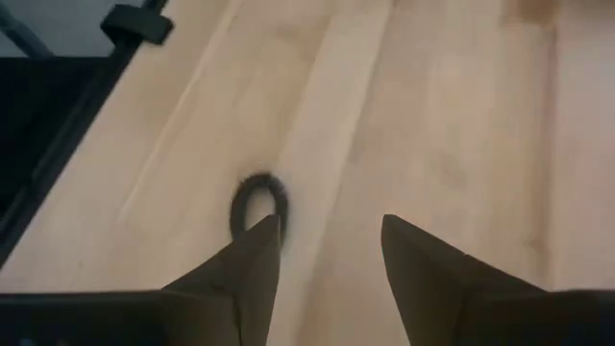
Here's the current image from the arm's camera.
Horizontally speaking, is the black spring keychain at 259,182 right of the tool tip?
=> no
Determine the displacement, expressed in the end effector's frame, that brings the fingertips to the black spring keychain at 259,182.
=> 0.041 m left, then 0.022 m down, then 0.098 m forward
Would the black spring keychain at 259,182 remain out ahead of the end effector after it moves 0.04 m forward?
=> yes
